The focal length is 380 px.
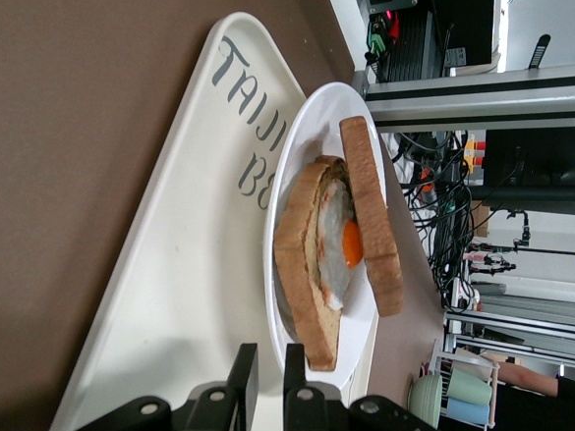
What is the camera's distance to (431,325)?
41.49 inches

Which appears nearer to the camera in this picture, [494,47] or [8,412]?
[8,412]

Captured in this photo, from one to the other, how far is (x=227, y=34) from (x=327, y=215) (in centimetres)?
11.8

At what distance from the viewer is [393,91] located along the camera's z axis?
15.22 inches

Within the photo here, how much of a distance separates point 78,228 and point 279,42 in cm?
18.4

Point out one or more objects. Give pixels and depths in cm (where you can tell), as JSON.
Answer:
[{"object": "plate", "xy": [317, 120]}, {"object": "fried egg", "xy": [347, 245], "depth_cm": 25.8}]

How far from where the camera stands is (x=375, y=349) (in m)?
0.519

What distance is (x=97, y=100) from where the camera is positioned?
145 mm

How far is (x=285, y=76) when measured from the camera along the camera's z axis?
0.811ft

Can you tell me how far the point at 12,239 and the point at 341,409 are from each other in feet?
0.382

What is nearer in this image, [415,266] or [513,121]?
[513,121]

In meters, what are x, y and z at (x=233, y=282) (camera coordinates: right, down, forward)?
(-0.031, 0.039, 0.220)

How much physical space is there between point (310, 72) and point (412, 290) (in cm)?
56.0

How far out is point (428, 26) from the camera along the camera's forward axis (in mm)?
483

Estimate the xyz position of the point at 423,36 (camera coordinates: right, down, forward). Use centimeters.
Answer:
(17.2, -22.6, 47.9)

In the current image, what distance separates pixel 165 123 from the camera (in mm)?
175

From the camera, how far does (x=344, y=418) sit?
0.364ft

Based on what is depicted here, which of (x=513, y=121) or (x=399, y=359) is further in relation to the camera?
(x=399, y=359)
